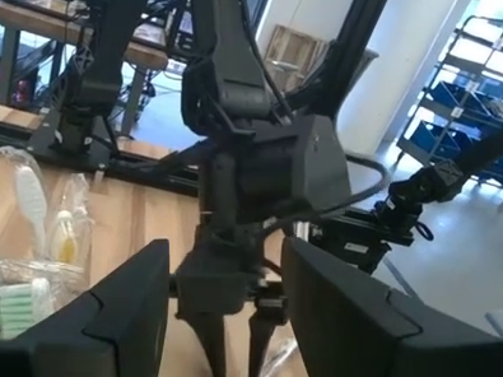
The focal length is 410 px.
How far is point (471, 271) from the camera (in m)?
2.85
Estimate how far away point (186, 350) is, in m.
0.39
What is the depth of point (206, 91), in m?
0.35
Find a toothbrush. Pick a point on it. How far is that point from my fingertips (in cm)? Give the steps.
Where the fingertips would meet: pixel (230, 254), depth ≈ 11.0 cm
Toothbrush: pixel (27, 298), depth ≈ 13.5 cm
Ahead = object depth - fingertip depth = 13.5 - 11.0 = 2.5 cm
Right of the fingertips ≈ -6.5 cm
Down from the fingertips ≈ 1.9 cm
Straight-line distance = sqrt(ahead^2 + right^2 + down^2) = sqrt(2.5^2 + (-6.5)^2 + 1.9^2) = 7.2 cm
